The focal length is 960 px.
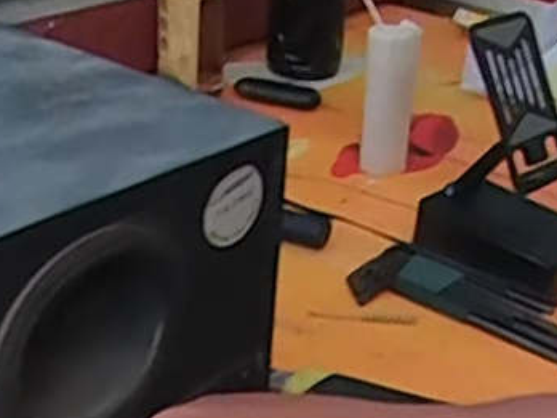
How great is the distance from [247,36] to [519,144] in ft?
1.464

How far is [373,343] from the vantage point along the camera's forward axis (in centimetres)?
60.1

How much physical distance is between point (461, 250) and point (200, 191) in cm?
39.6

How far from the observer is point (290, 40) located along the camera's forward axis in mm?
1001

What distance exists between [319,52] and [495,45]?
1.263 feet

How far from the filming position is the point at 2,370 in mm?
249

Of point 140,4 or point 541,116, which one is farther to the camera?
point 140,4

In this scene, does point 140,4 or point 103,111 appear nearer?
point 103,111

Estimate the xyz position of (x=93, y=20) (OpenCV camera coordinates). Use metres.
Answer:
(-0.173, -0.177, 0.913)

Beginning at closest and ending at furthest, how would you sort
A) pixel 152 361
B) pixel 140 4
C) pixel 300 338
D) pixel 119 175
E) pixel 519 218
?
pixel 119 175, pixel 152 361, pixel 300 338, pixel 519 218, pixel 140 4

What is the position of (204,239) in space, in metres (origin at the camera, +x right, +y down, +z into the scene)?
(-0.023, 0.010, 0.300)

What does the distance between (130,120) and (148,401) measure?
8.8 centimetres

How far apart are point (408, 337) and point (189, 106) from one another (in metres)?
0.327

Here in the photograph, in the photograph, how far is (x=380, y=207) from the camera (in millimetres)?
762

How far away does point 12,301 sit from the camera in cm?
24.5

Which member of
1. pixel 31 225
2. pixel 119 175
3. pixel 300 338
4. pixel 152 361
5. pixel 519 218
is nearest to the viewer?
pixel 31 225

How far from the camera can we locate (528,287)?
615 millimetres

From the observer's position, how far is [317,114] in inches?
37.54

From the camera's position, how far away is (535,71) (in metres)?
0.652

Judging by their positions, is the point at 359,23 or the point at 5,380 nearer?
the point at 5,380

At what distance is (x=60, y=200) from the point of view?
249mm

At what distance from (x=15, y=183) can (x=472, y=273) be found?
1.423 feet

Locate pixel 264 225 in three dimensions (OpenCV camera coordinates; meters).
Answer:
(-0.005, 0.005, 0.327)
